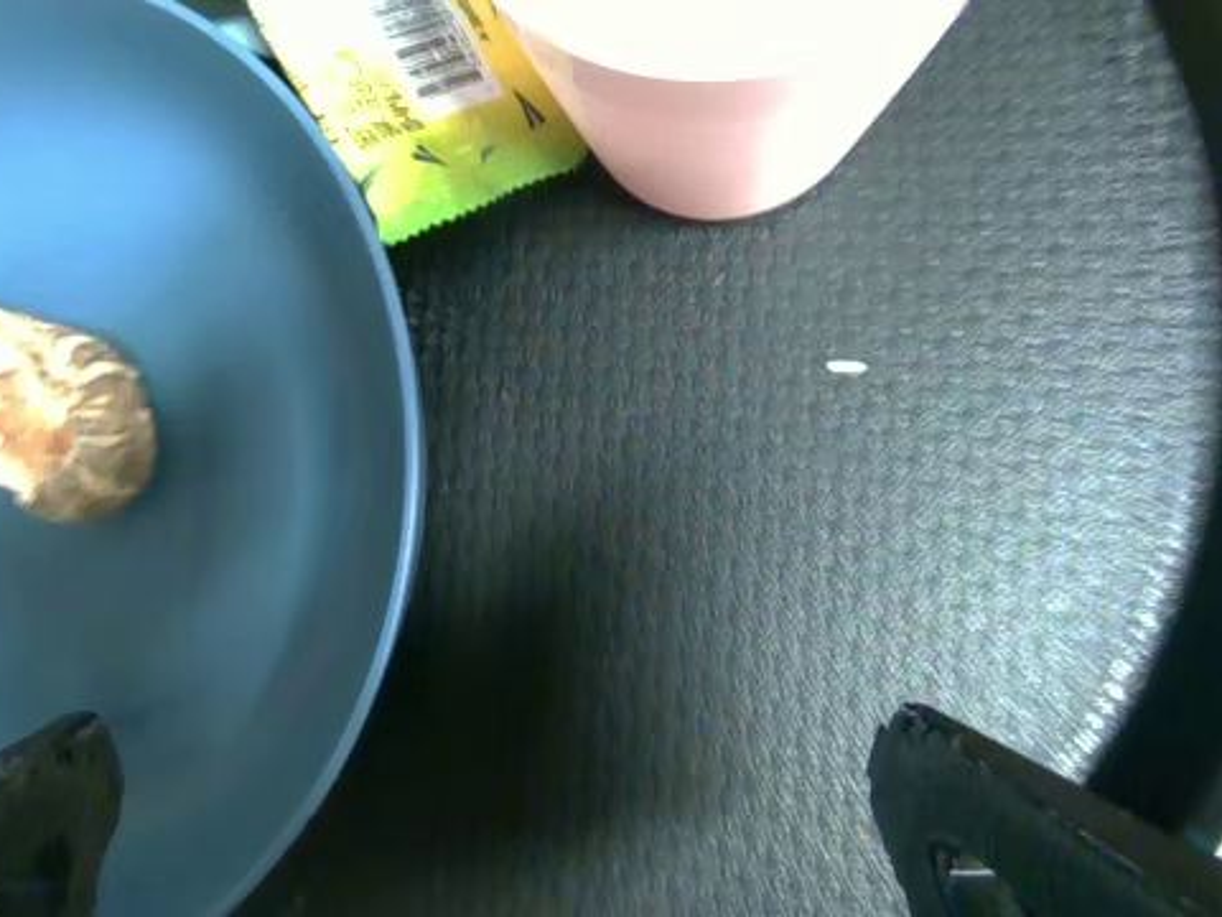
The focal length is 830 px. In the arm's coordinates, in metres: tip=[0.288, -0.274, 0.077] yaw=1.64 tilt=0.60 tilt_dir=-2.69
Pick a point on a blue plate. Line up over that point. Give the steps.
Blue plate: at (42, 156)
Going straight down, the gripper lands at: (588, 655)
Gap right in the image ≈ -0.127 m
Gap up in the image ≈ 0.113 m
Image right, in the arm's axes = (cos(yaw), sin(yaw)) = (cos(1.64), sin(1.64)) = (-0.069, 0.998)
Image up, in the arm's axes = (-sin(yaw), cos(yaw)) = (-0.998, -0.069)
Move = gap right * image right + gap up * image up = -0.127 * (-0.069, 0.998) + 0.113 * (-0.998, -0.069) = (-0.104, -0.135) m
New position = tip + move = (0.288, -0.274) + (-0.104, -0.135) = (0.184, -0.409) m
Length of the move = sqrt((-0.104)^2 + (-0.135)^2) = 0.170 m
Lined up to begin with (within 0.02 m)? 0.170 >= 0.02, so no
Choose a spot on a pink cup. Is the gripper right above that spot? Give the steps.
Pink cup: at (721, 128)
Going straight down, the gripper lands at: (588, 655)
Gap right in the image ≈ 0.028 m
Gap up in the image ≈ 0.079 m
Image right, in the arm's axes = (cos(yaw), sin(yaw)) = (cos(1.64), sin(1.64)) = (-0.069, 0.998)
Image up, in the arm's axes = (-sin(yaw), cos(yaw)) = (-0.998, -0.069)
Move = gap right * image right + gap up * image up = 0.028 * (-0.069, 0.998) + 0.079 * (-0.998, -0.069) = (-0.081, 0.022) m
New position = tip + move = (0.288, -0.274) + (-0.081, 0.022) = (0.207, -0.252) m
Length of the move = sqrt((-0.081)^2 + 0.022^2) = 0.084 m
Lined up (within 0.02 m)? 0.084 >= 0.02, so no
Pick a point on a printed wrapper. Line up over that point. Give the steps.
Printed wrapper: at (421, 87)
Going straight down, the gripper lands at: (588, 655)
Gap right in the image ≈ -0.027 m
Gap up in the image ≈ 0.108 m
Image right, in the arm's axes = (cos(yaw), sin(yaw)) = (cos(1.64), sin(1.64)) = (-0.069, 0.998)
Image up, in the arm's axes = (-sin(yaw), cos(yaw)) = (-0.998, -0.069)
Move = gap right * image right + gap up * image up = -0.027 * (-0.069, 0.998) + 0.108 * (-0.998, -0.069) = (-0.106, -0.034) m
New position = tip + move = (0.288, -0.274) + (-0.106, -0.034) = (0.182, -0.308) m
Length of the move = sqrt((-0.106)^2 + (-0.034)^2) = 0.111 m
Lined up to begin with (within 0.02 m)? 0.111 >= 0.02, so no
